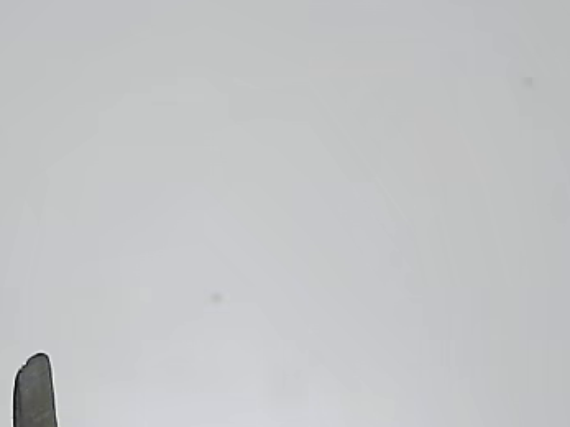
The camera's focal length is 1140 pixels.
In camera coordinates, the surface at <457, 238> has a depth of 31.9 cm.
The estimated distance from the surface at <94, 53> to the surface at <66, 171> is 4.4 cm.
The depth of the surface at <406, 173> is 32.9 cm.
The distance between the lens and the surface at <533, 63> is 35.0 cm.
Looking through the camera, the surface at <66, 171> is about 32.8 cm away.
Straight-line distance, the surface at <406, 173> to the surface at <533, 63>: 6.1 cm.
